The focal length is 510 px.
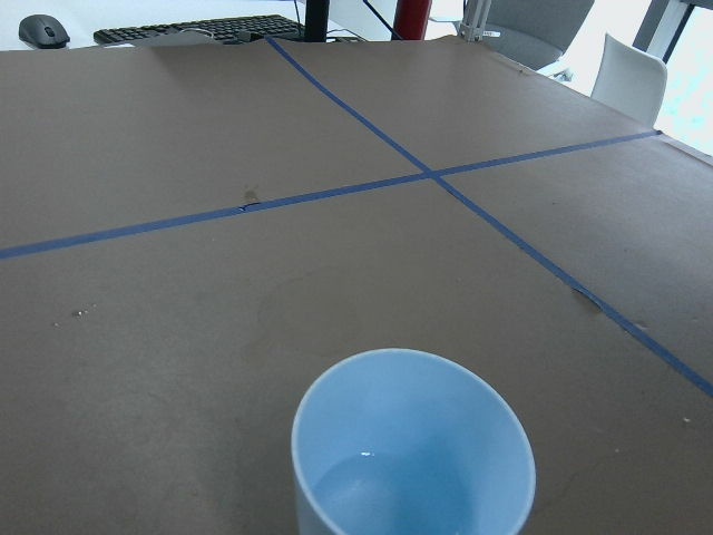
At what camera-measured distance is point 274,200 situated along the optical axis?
0.425 meters

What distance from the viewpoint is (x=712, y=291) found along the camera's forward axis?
1.352 feet

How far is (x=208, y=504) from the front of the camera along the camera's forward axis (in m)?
0.222

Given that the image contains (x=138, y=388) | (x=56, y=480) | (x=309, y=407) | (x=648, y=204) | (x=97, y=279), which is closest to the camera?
(x=309, y=407)

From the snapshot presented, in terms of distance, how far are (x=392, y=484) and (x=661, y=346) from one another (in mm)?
228

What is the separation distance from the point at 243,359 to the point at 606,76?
162.7 cm

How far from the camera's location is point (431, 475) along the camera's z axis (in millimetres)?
223

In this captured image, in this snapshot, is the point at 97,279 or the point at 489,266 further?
the point at 489,266

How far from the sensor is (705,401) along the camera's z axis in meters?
0.313

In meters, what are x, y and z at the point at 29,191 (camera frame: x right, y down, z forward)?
(-0.246, -0.056, 0.385)

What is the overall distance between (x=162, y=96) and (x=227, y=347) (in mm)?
377

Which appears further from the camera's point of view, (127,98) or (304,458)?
(127,98)

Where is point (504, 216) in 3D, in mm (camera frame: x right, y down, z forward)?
(132, -44, 460)

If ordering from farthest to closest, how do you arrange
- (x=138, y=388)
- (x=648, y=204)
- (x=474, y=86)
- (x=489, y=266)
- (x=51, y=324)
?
1. (x=474, y=86)
2. (x=648, y=204)
3. (x=489, y=266)
4. (x=51, y=324)
5. (x=138, y=388)

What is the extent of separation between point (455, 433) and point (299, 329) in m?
0.131

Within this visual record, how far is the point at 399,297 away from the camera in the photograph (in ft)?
1.150

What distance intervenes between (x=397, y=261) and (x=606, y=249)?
0.633 feet

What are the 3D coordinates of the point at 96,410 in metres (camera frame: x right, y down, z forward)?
(-0.127, 0.071, 0.249)

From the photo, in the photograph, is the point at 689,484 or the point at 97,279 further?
the point at 97,279

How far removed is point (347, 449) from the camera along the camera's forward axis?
231mm

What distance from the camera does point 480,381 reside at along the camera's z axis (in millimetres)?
191

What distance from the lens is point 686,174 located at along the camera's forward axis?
59.9cm

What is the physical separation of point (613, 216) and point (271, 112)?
36.9 centimetres
